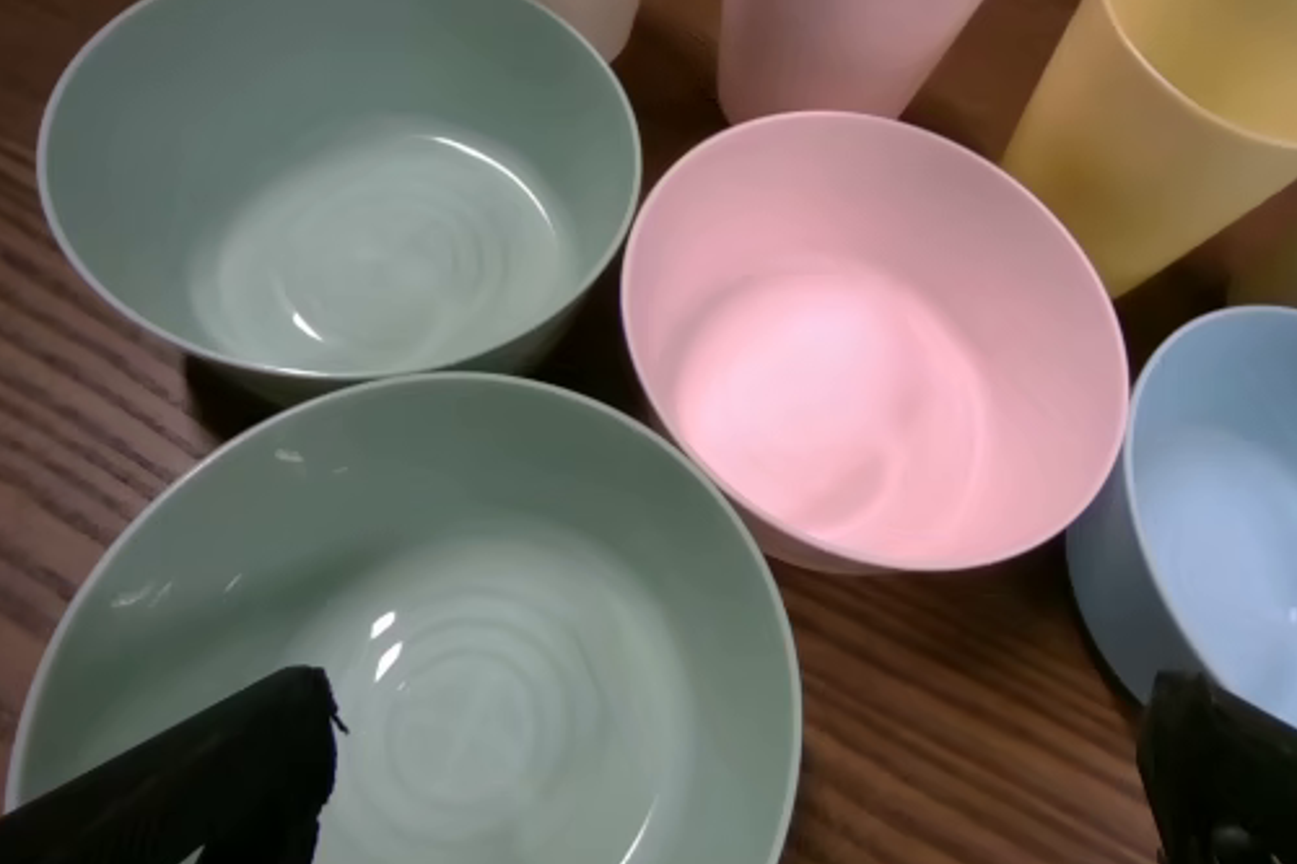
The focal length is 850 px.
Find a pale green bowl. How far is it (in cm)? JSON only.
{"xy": [429, 644], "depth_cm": 18.2}
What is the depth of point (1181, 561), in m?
0.232
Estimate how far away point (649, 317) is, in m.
0.205
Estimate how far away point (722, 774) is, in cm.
16.7
